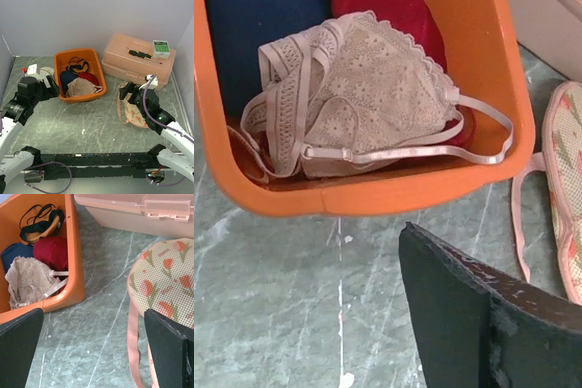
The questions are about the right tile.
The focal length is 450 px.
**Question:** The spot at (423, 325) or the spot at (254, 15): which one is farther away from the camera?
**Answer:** Farther: the spot at (254, 15)

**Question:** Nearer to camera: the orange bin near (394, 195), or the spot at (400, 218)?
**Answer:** The orange bin near (394, 195), by the look of it.

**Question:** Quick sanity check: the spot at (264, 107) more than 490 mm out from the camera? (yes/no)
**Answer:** No

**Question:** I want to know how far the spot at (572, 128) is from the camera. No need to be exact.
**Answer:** I'd estimate 521 mm.

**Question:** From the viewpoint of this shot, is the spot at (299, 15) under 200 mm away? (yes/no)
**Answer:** No

